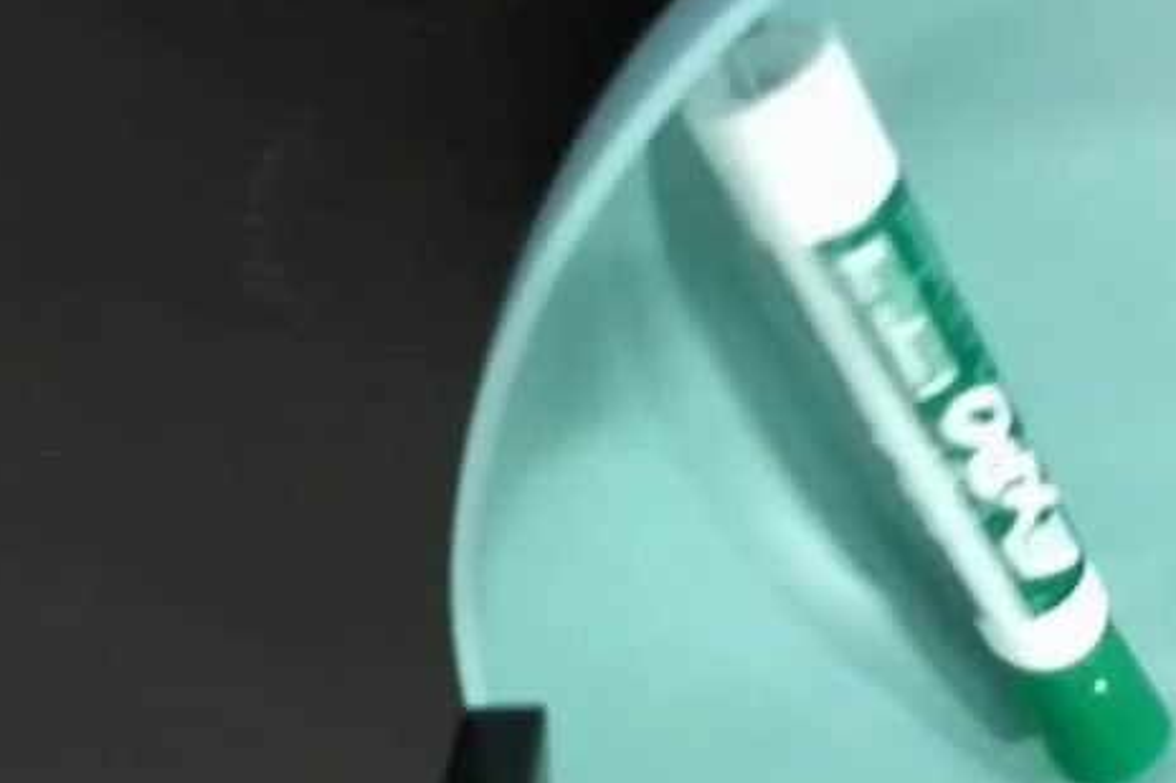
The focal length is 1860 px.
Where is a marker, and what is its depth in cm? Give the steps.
Pixel: (926, 391)
Edge pixels: (870, 438), (1000, 374)
Span in the image = √((1000 − 870)² + (438 − 374)²) = 145 px
Real span ≈ 1.7 cm
Depth = focal length × real span ÷ span in the image = 1860 × 1.7 ÷ 145 = 21.8 cm
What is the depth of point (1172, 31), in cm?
22.3
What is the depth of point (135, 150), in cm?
21.7
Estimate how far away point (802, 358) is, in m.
0.234
